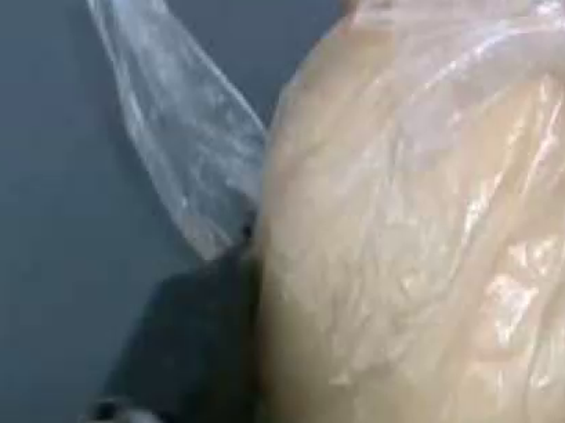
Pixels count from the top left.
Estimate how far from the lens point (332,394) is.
Roughly 10.0 centimeters from the viewpoint.
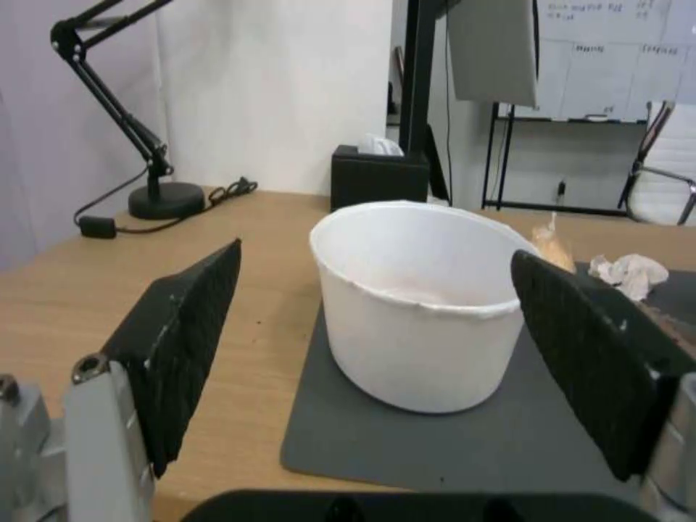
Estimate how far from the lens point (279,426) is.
Roughly 29.5 centimeters from the viewpoint.
